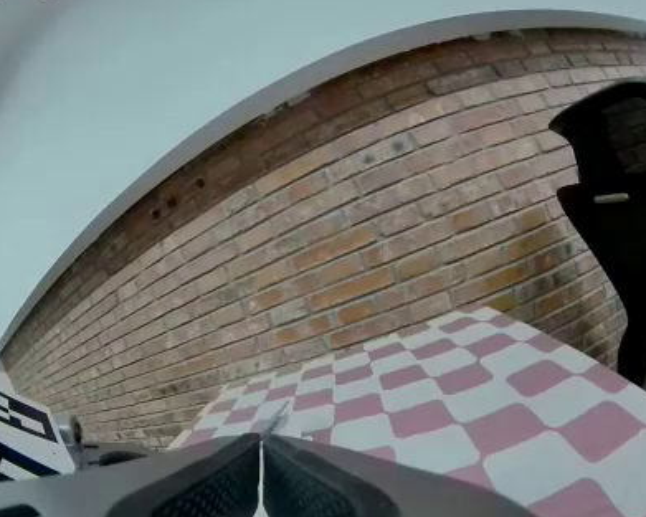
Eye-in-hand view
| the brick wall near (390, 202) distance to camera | 659 mm |
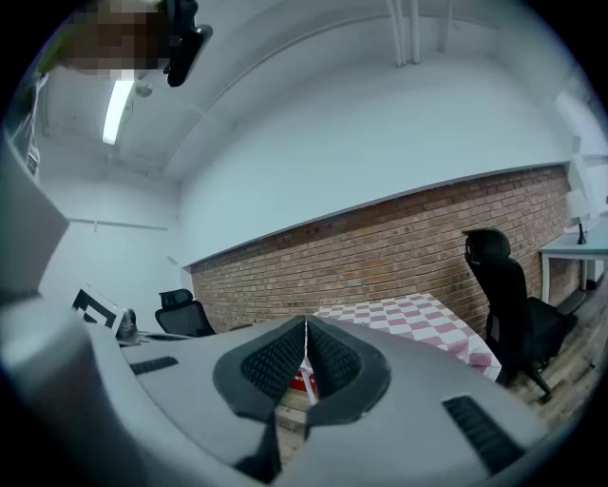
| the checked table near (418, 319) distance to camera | 525 mm |
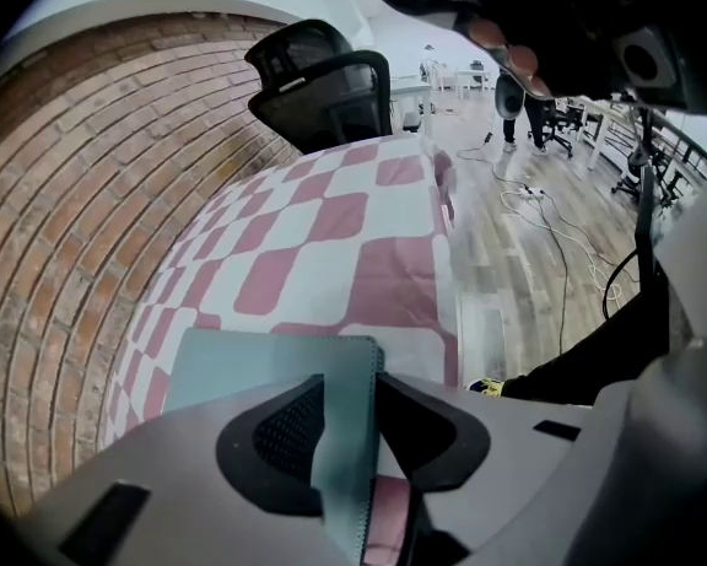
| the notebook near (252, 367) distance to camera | 125 mm |
